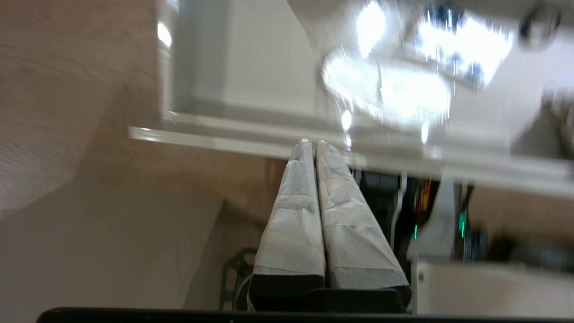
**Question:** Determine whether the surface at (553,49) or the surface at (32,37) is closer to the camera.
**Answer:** The surface at (553,49)

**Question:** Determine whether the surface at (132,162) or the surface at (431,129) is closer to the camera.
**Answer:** The surface at (431,129)

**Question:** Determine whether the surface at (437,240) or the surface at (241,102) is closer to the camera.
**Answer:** The surface at (241,102)

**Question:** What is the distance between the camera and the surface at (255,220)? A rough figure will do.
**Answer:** 106 centimetres

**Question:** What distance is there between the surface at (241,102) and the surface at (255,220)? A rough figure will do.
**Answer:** 55 centimetres

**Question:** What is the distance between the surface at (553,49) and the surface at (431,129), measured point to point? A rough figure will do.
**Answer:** 29 centimetres

